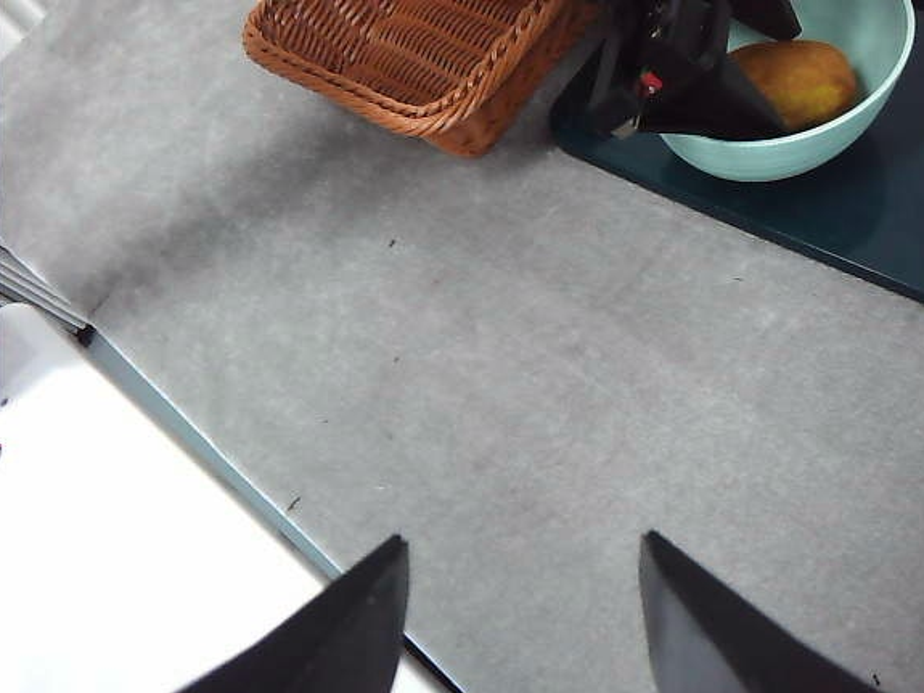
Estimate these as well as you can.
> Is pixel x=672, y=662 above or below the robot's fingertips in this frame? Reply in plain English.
In the frame, pixel x=672, y=662 is below the robot's fingertips.
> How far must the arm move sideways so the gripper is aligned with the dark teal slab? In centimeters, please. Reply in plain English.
17.8 cm to the right or so.
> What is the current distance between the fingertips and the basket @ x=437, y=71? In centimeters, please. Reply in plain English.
Estimated at 40.8 cm.
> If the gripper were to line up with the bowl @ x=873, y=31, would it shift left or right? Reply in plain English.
Easy: right.
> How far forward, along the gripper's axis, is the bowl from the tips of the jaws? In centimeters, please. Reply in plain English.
Approximately 26.0 cm.
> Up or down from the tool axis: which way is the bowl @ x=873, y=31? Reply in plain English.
Move up.
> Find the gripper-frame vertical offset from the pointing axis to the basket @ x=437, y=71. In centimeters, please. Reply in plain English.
Go 9.0 cm up.
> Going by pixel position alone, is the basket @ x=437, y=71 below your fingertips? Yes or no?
No.
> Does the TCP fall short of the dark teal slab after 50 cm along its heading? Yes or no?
no
